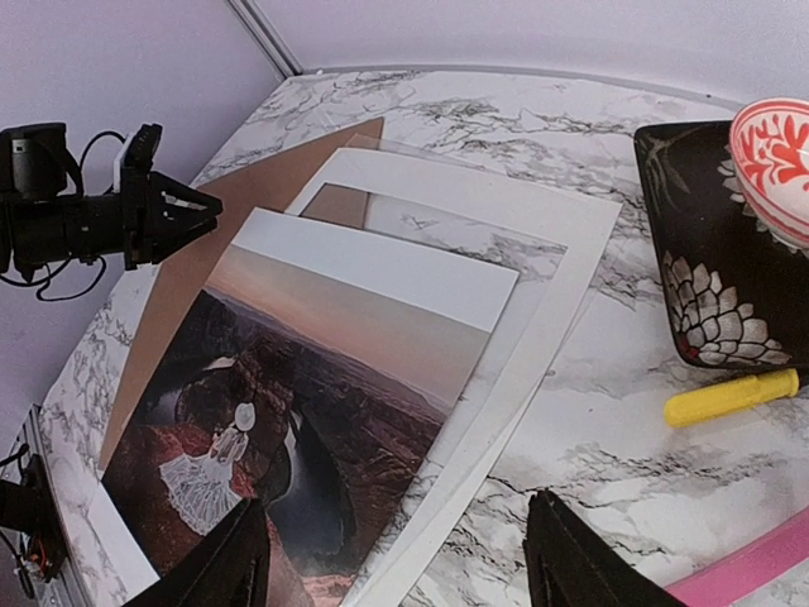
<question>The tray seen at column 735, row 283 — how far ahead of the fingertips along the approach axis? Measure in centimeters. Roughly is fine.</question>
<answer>About 13 centimeters.</answer>
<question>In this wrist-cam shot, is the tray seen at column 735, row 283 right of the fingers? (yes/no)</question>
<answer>Yes.</answer>
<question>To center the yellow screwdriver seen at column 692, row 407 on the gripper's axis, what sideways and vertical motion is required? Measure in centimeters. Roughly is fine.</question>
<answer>Right 15 centimeters, down 4 centimeters.</answer>
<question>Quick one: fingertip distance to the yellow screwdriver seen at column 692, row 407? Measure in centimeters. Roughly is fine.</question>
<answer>About 18 centimeters.</answer>
